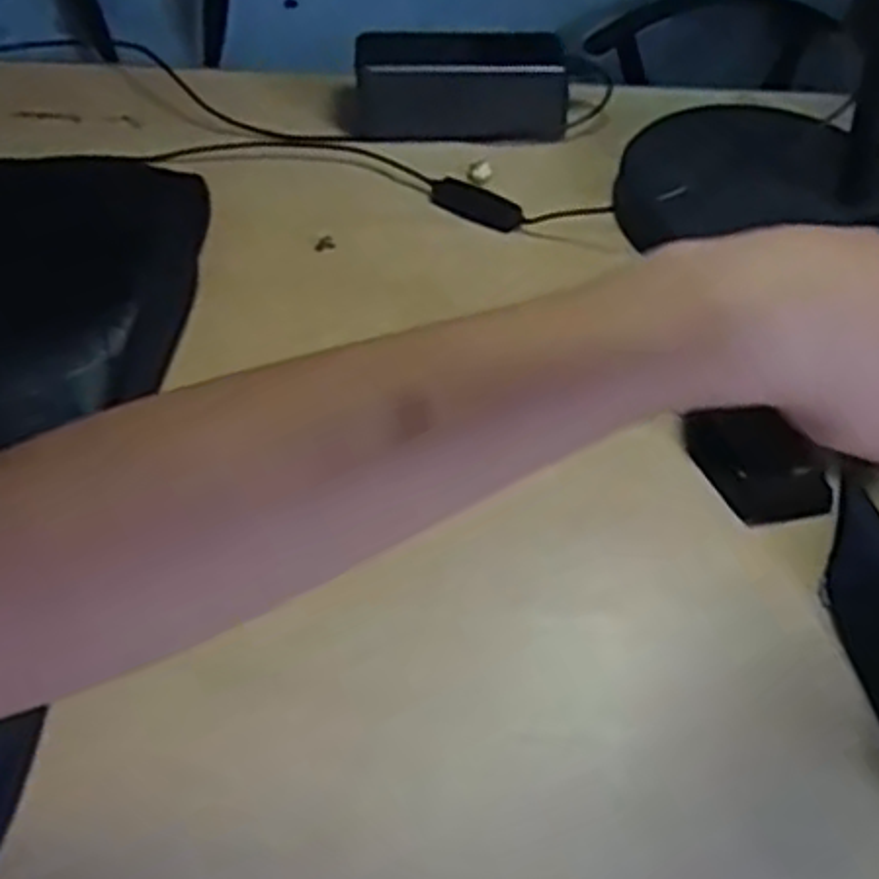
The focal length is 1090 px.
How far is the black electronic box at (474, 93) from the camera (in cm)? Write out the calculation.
Edge pixels: (354, 86), (568, 89)
Actual size ≈ 13.4 cm
Size in the image = √((568 - 354)² + (89 - 86)²) = 214 px
Depth = focal length × actual size / size in the image = 1090 × 13.4 / 214 = 68.3 cm
